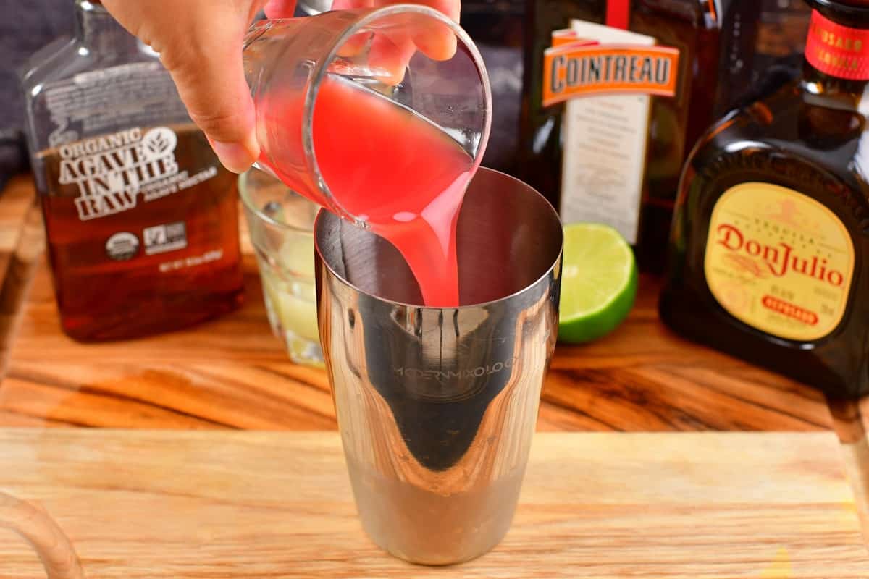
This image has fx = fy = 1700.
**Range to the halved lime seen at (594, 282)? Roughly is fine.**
Along the camera's viewing axis, the halved lime seen at (594, 282) is 30 in out.

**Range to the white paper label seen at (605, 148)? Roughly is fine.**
Along the camera's viewing axis, the white paper label seen at (605, 148) is 31 in out.

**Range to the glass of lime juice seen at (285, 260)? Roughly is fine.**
Along the camera's viewing axis, the glass of lime juice seen at (285, 260) is 29 in out.

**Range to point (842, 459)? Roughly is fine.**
Along the camera's viewing axis, point (842, 459) is 28 in out.

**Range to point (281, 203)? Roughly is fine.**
Along the camera's viewing axis, point (281, 203) is 30 in out.

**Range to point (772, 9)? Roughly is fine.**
Along the camera's viewing axis, point (772, 9) is 34 in out.

